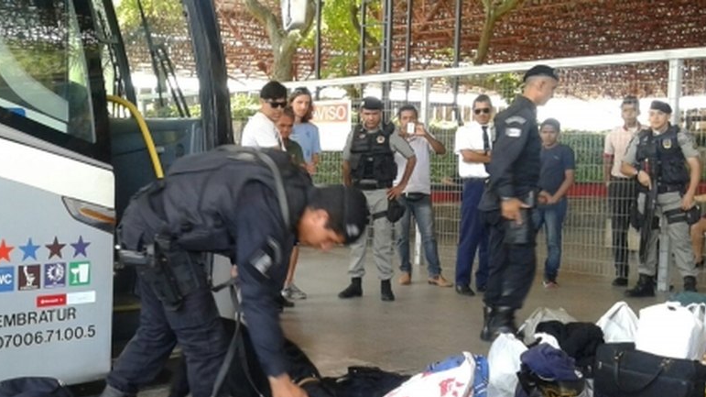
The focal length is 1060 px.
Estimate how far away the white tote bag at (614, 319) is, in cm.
621.5
